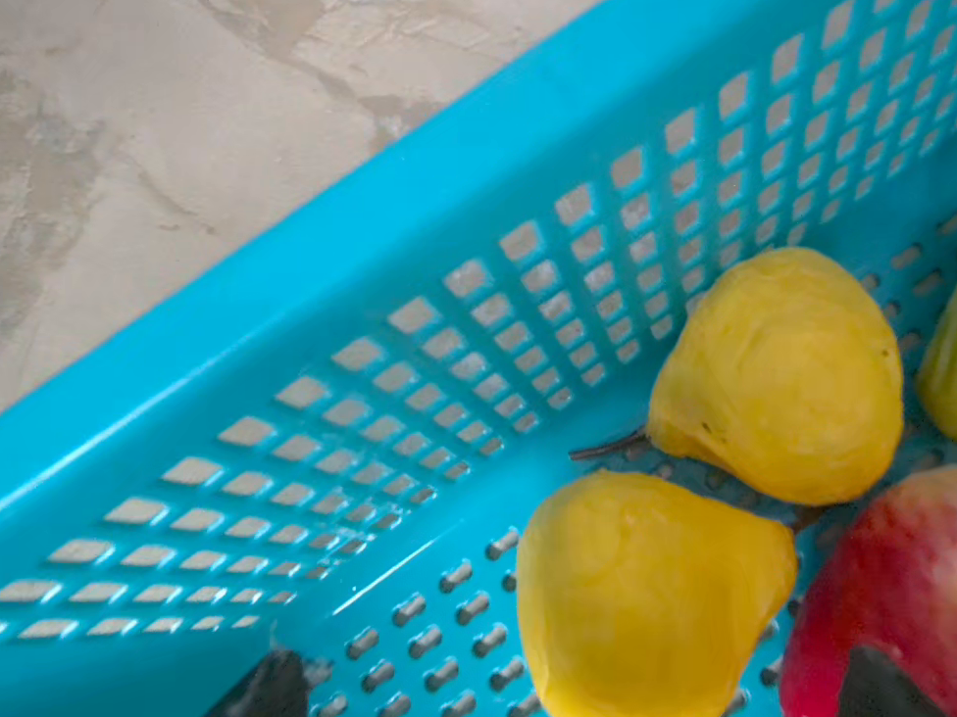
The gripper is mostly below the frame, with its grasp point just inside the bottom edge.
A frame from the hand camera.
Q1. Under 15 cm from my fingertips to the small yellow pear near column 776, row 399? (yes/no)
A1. yes

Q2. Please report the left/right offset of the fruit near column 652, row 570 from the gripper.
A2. right by 17 mm

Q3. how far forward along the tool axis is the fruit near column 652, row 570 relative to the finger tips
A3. 34 mm

